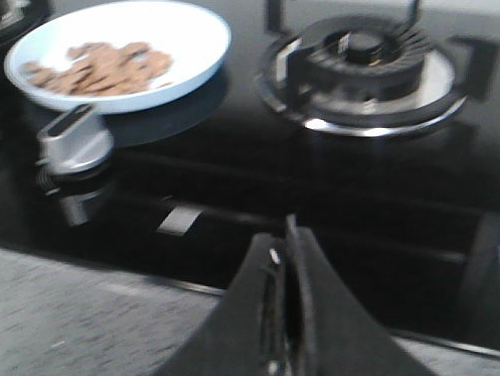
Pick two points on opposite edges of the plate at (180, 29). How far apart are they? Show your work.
Actual span ≈ 18.2 cm
Opposite edges: (5, 68), (228, 46)
Span in pixels = √((228 - 5)² + (68 - 46)²) = 224 px
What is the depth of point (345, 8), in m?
0.574
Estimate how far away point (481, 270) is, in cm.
26.9
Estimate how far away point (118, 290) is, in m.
0.266
